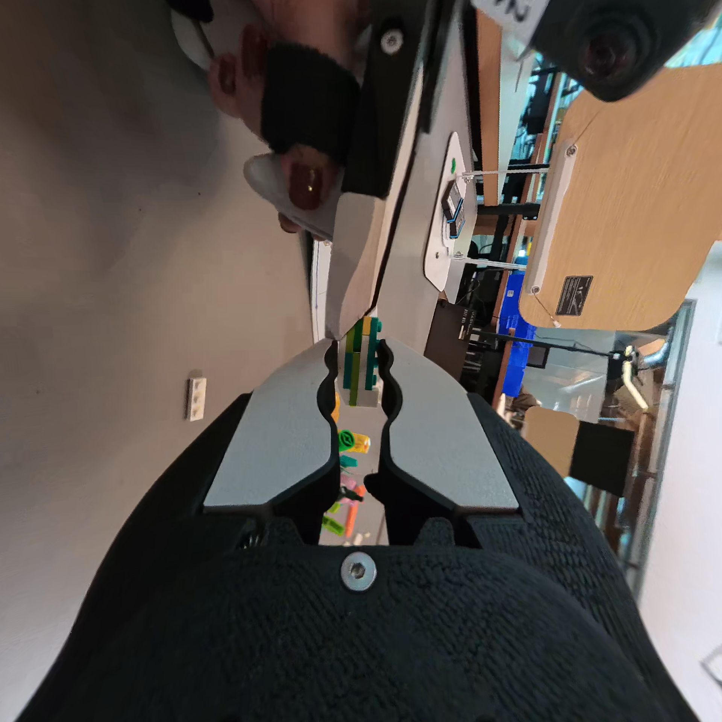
the surface at (518, 85) depth from viewpoint	64.5 cm
the surface at (180, 352) depth from viewpoint	16.1 cm
the surface at (29, 257) depth from viewpoint	10.5 cm
the surface at (269, 469) depth from viewpoint	7.1 cm
the surface at (298, 331) depth from viewpoint	24.4 cm
the surface at (306, 18) depth from viewpoint	8.8 cm
3D dist the surface at (298, 331) to the surface at (269, 469)	18.2 cm
